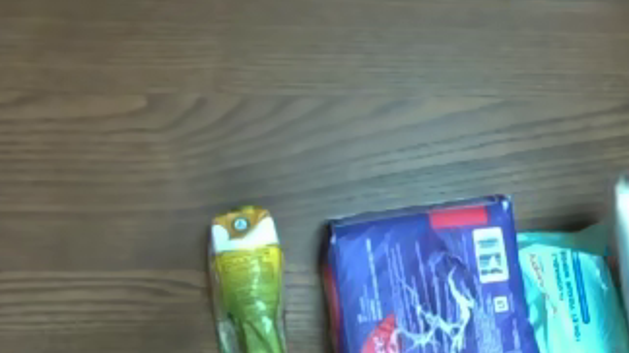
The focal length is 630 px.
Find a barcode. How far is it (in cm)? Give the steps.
Pixel: (486, 237)
Edges: (486, 227), (495, 279)
Apparent size = sqrt((495 - 486)^2 + (279 - 227)^2) = 53 px
Actual size ≈ 3.2 cm
Depth = focal length * actual size / apparent size = 630 * 3.2 / 53 = 38.0 cm
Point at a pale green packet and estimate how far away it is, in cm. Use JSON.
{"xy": [577, 317], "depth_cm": 41.9}
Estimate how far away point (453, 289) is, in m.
0.385
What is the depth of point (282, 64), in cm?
46.5
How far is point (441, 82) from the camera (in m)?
0.475
